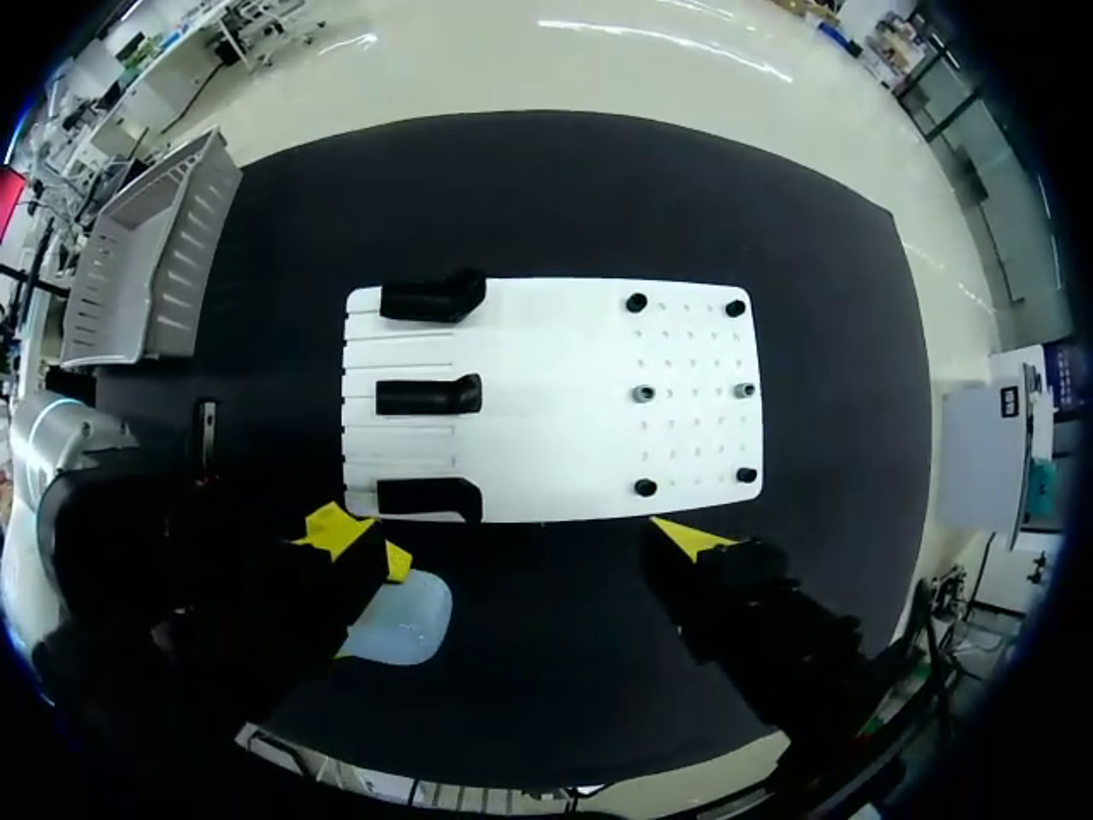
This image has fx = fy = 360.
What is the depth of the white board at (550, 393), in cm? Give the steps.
Actual span ~ 15.8 cm
Opposite edges: (547, 278), (555, 521)
Span in pixels = sqrt((555 - 547)**2 + (521 - 278)**2) = 243 px
Distance = focal length * actual span / span in pixels = 360 * 15.8 / 243 = 23.4 cm
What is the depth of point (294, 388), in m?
0.23
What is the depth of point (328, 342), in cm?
23.1
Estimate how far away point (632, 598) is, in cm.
22.0
